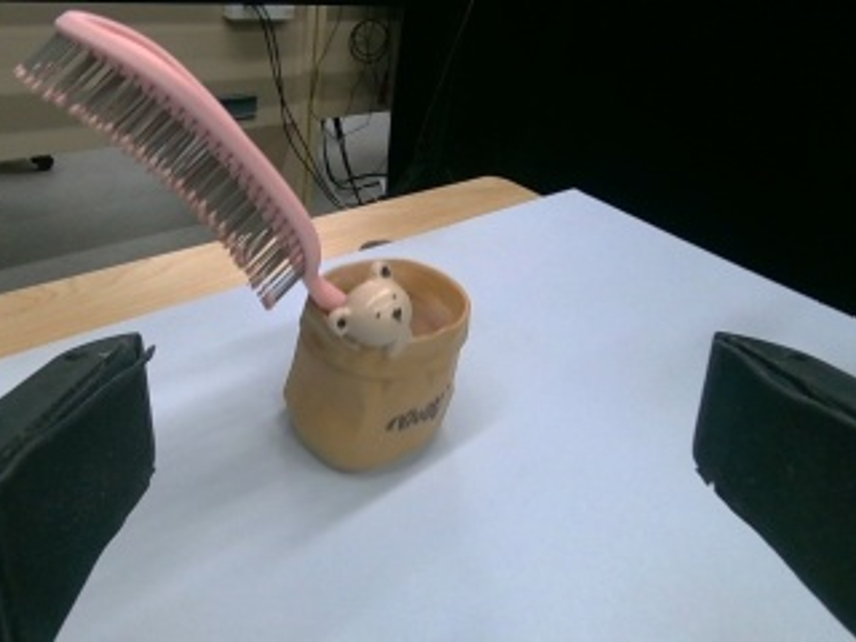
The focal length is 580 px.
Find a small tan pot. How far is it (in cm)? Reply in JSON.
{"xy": [375, 367], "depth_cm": 24.1}
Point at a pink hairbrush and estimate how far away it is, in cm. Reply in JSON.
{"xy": [167, 137], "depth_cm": 17.7}
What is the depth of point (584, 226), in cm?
55.7
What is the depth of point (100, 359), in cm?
7.9
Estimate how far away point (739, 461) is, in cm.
8.1
